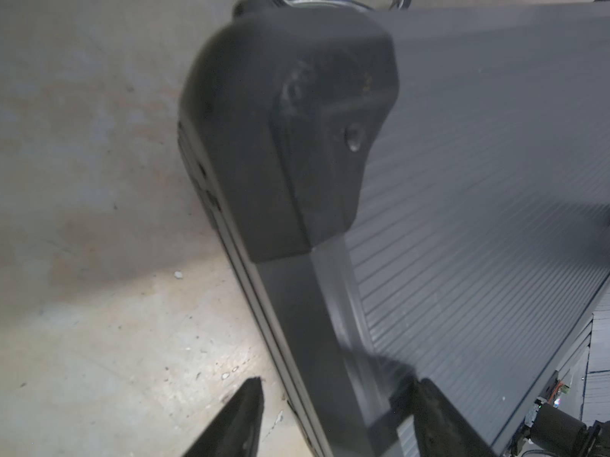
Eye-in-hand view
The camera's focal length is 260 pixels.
(1) what is distance of the beige marbled tabletop at (74, 237) to the camera
A rough figure will do. Write numbers in words.
Solution: twelve centimetres
(2) what is distance of the ribbed dark-grey case at (489, 198) to the camera
A rough figure will do. Write numbers in words.
Solution: ten centimetres
(3) what is distance of the black moulded corner cap at (283, 130) to the camera
A rough figure will do. Write numbers in words.
Solution: five centimetres
(4) what is distance of pixel (486, 318) to the camera
A rough figure will do. Write numbers in words.
Solution: eleven centimetres
(5) what is distance of pixel (520, 319) to the camera
A rough figure will do. Write numbers in words.
Solution: thirteen centimetres
